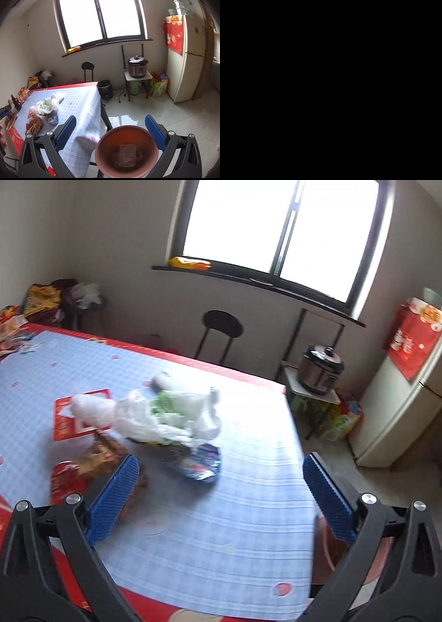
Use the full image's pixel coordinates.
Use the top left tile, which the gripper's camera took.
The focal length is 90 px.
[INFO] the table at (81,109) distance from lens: 0.42 m
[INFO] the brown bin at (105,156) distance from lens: 0.32 m
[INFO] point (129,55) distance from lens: 1.33 m
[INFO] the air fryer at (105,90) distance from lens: 1.42 m
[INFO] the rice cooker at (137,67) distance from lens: 1.04 m
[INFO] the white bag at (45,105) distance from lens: 0.42 m
